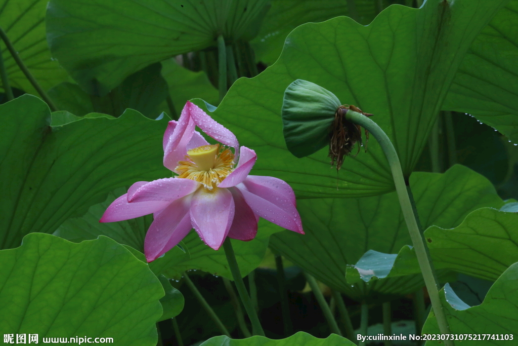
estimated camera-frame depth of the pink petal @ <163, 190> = 0.661 m
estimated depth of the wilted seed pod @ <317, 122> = 0.688 m
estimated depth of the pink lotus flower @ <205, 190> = 0.691 m
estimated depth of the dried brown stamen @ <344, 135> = 0.692 m
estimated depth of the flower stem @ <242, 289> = 0.720 m
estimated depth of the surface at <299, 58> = 0.874 m
